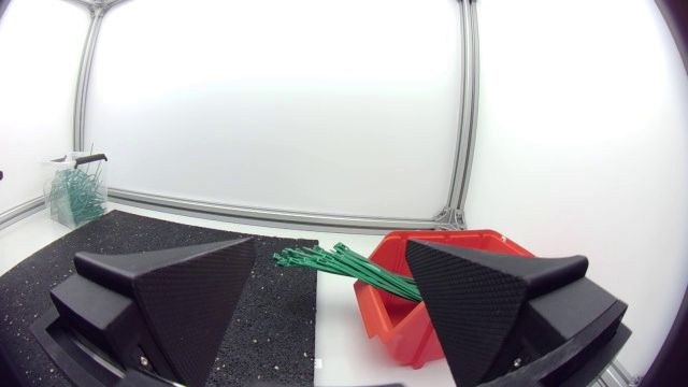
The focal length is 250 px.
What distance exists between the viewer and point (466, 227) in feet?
1.905

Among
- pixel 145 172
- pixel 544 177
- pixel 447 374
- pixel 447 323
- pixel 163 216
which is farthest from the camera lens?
pixel 145 172

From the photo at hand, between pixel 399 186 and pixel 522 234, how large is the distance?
347 millimetres

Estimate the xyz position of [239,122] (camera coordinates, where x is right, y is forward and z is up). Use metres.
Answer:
(-0.246, 0.590, 0.155)

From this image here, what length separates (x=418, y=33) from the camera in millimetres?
555

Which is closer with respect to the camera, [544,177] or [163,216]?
[544,177]

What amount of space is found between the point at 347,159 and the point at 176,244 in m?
0.449

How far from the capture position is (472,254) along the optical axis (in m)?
0.065

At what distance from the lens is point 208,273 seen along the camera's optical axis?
0.213 ft

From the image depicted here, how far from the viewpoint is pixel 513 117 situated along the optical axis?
41.1 centimetres

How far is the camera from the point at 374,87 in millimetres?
586

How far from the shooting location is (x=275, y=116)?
1.940 ft

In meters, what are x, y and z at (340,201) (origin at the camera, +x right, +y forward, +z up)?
(0.017, 0.641, -0.053)

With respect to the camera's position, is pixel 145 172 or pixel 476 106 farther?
pixel 145 172

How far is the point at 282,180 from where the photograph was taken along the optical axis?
624 mm

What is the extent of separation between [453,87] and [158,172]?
89.6 centimetres

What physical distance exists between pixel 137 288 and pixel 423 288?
0.314 ft

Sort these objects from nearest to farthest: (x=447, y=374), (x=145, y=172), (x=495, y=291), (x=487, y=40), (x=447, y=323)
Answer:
(x=495, y=291) → (x=447, y=323) → (x=447, y=374) → (x=487, y=40) → (x=145, y=172)

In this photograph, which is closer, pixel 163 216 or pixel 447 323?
pixel 447 323

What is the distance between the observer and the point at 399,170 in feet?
2.069

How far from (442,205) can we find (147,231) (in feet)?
2.512

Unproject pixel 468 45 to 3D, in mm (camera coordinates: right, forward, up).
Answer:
(370, 523, 374)

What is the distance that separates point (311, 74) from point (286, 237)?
15.85 inches
